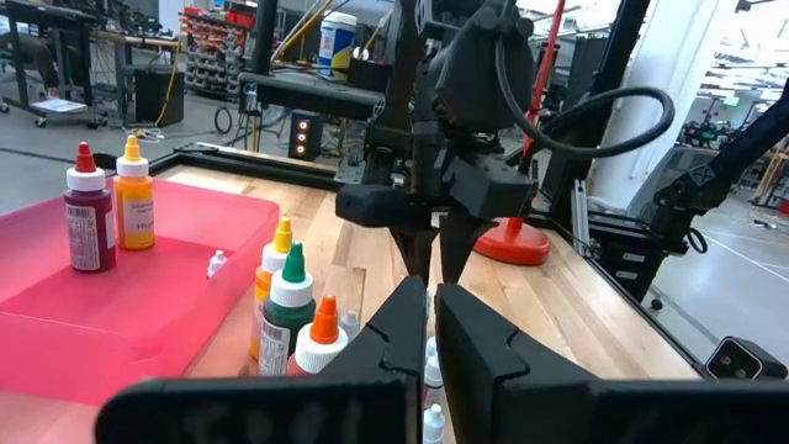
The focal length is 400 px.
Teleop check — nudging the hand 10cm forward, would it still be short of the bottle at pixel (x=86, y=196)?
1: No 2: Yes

2

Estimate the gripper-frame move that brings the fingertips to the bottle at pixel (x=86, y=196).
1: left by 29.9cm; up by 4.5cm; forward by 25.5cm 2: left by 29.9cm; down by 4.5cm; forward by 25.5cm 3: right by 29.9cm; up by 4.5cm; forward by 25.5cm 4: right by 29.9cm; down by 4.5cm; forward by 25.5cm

2

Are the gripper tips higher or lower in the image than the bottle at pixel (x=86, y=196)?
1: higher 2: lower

2

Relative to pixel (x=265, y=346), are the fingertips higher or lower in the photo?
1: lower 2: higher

2

